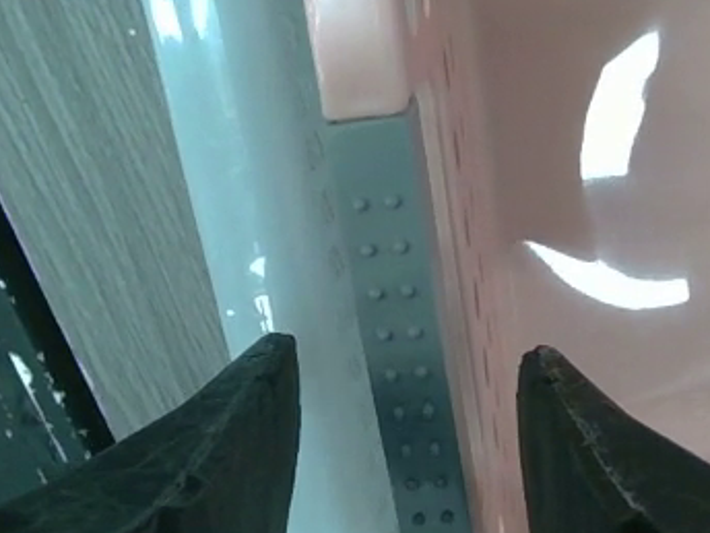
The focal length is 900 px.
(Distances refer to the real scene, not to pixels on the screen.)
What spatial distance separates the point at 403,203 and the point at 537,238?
0.347ft

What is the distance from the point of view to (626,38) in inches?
7.82

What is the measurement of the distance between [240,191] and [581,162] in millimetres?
102

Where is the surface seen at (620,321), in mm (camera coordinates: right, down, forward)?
(68, 14, 225)

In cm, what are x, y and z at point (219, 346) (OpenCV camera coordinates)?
(-4.1, 2.4, 27.6)

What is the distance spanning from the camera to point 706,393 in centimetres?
22.7

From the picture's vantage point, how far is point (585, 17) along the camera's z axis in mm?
198

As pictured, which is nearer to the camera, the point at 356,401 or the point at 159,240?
the point at 356,401

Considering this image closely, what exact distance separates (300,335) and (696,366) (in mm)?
128

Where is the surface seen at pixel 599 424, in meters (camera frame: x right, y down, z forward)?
(0.029, 0.018, 0.103)

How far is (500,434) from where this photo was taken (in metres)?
0.166

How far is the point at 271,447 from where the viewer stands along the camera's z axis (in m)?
0.120

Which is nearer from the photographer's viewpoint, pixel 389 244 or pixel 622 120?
pixel 389 244

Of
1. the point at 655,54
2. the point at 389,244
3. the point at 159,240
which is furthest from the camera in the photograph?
the point at 159,240

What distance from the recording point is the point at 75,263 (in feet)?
0.896

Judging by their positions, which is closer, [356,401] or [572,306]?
[356,401]

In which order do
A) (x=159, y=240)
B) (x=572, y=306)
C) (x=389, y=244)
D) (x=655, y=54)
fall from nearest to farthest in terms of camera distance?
(x=389, y=244)
(x=655, y=54)
(x=572, y=306)
(x=159, y=240)

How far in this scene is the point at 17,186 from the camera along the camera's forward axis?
0.874ft

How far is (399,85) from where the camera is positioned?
0.377 feet

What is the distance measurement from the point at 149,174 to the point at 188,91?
4.98 inches

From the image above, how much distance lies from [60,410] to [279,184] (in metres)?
0.186

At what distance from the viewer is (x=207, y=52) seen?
132mm
